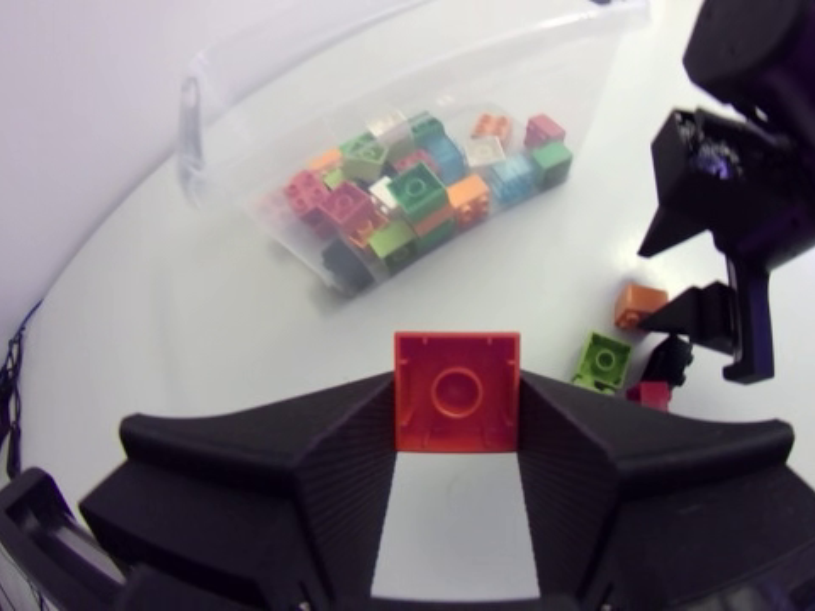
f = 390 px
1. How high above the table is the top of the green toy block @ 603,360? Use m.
Its top is 0.020 m up.
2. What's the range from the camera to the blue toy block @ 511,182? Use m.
It's roughly 0.285 m from the lens.
